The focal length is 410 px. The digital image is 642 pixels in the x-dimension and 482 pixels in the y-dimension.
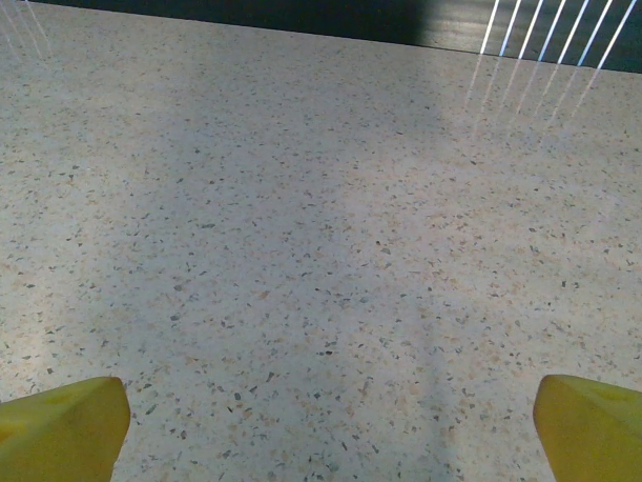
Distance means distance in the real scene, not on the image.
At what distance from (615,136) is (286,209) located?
0.870ft

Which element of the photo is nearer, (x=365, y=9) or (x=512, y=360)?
(x=512, y=360)

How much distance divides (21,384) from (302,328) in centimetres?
12.0

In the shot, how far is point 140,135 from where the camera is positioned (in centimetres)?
29.4

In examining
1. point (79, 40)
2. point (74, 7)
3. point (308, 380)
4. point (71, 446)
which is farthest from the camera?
point (74, 7)

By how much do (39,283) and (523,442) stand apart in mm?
234

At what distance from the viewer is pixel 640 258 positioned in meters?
0.229

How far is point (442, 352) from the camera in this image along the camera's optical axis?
187 millimetres

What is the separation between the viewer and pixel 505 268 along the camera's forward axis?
221 mm

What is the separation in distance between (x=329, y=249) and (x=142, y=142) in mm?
161

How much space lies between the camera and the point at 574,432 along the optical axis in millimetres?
79

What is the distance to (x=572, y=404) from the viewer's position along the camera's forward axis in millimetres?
79

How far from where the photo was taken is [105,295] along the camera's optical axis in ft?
0.662

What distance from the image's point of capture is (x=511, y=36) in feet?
1.319

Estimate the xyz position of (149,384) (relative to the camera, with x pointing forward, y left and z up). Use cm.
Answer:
(17.3, 7.2, -6.1)

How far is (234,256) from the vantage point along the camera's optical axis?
222mm

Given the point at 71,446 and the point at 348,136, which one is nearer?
the point at 71,446

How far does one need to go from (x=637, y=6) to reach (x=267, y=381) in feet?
1.465

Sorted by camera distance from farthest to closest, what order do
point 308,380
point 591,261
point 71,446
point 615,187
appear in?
point 615,187
point 591,261
point 308,380
point 71,446

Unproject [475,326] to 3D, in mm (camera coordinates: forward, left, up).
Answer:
(196, -74, -41)

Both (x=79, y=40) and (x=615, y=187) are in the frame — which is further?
(x=79, y=40)

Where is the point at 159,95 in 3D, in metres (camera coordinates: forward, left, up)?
(0.333, 0.131, 0.118)

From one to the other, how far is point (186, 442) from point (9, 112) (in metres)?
0.295
